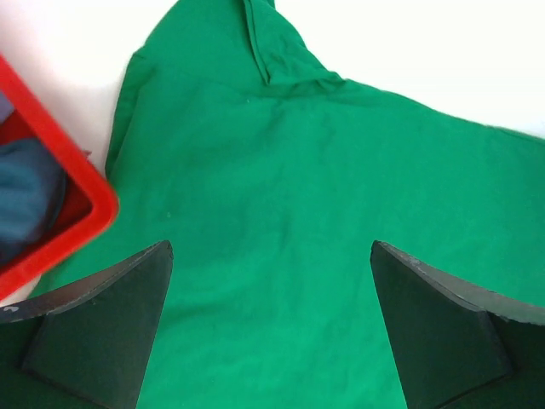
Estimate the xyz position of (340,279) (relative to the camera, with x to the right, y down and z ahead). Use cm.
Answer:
(6.7, 6.5, 32.6)

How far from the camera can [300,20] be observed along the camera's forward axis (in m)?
0.300

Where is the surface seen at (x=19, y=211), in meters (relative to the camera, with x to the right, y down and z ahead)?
(-0.161, -0.001, 0.213)

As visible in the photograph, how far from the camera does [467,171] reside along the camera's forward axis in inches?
13.94

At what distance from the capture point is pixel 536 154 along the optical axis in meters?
0.367

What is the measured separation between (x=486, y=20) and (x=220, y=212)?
0.344m

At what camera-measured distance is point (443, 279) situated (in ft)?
0.319

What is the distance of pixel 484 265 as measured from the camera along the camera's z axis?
0.367 m

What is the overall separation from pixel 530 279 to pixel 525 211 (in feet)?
0.261

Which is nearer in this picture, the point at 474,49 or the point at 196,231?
the point at 196,231

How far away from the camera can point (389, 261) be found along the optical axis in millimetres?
127

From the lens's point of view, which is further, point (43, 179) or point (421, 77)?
point (421, 77)

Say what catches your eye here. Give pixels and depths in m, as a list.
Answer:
- green t-shirt [298,171]: 0.308 m

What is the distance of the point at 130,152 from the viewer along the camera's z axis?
263mm

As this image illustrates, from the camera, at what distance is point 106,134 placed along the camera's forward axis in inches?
10.44

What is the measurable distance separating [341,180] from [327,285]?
0.101m

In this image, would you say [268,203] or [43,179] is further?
[268,203]

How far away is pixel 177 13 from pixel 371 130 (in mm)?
198
